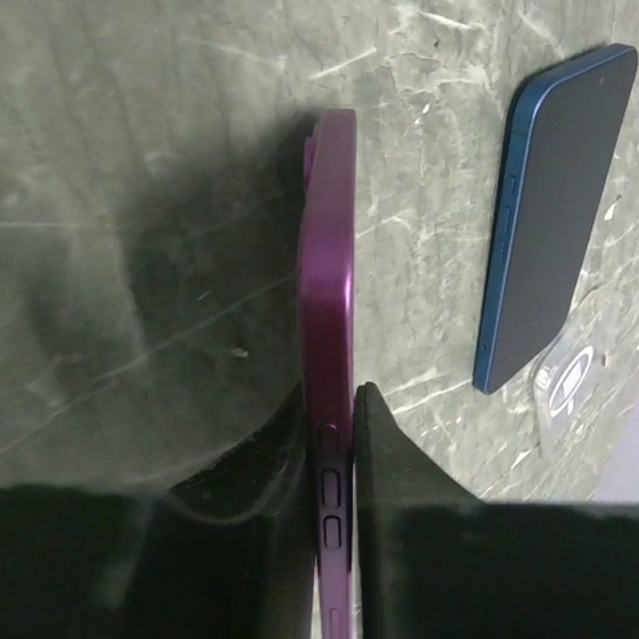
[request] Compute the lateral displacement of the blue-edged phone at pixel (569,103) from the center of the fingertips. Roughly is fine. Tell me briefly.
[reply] For the blue-edged phone at pixel (569,103): 3 inches right.
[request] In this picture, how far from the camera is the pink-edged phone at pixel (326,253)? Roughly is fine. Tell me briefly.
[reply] 3 inches or so.
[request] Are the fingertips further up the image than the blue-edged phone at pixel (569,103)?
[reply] No.
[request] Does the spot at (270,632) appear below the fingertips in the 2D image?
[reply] Yes.
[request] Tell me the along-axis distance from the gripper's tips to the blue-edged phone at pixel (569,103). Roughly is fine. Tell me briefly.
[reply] 4 inches along the approach axis.
